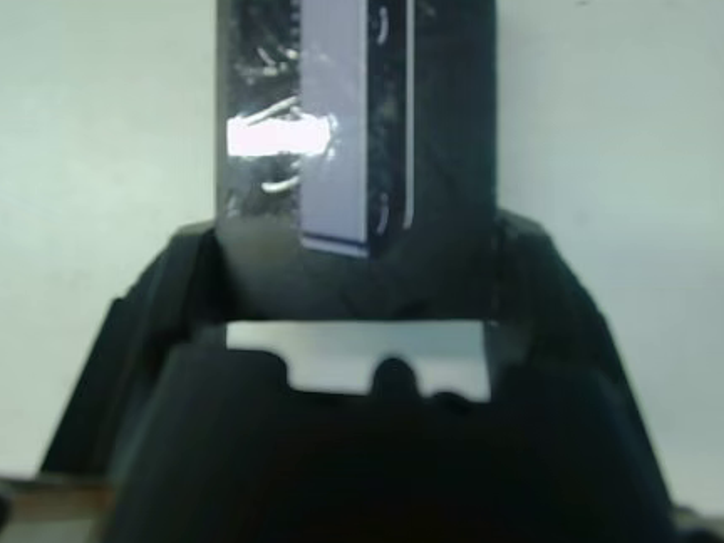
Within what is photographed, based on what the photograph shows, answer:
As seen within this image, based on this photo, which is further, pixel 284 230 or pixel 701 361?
pixel 701 361

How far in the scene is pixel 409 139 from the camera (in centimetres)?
9.7

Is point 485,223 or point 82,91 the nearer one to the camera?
point 485,223

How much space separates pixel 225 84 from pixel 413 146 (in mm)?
41

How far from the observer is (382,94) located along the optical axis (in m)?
0.095

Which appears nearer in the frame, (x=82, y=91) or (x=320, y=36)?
(x=320, y=36)

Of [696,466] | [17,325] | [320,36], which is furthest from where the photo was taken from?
[696,466]

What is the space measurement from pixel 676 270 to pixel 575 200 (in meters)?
0.044

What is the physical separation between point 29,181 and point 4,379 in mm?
58

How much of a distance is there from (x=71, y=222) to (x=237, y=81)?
79 mm

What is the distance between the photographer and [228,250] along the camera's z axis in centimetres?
10.1

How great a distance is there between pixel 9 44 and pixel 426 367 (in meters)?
0.160

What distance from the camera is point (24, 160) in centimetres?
14.4

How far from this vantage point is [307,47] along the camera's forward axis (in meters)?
0.097

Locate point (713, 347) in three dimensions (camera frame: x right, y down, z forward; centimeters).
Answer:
(12.2, 2.6, 17.3)

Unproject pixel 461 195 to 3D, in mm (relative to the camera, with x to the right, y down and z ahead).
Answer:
(20, -15, 98)

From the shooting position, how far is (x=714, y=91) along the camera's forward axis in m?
0.179

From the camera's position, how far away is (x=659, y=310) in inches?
6.74

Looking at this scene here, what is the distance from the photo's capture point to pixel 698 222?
17.5 cm

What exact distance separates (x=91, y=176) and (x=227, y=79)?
0.071 m

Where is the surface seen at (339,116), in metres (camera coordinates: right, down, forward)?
(-0.004, -0.030, 0.096)

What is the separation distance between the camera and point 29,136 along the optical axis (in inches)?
5.67

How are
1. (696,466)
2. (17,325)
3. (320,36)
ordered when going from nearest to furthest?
(320,36) → (17,325) → (696,466)
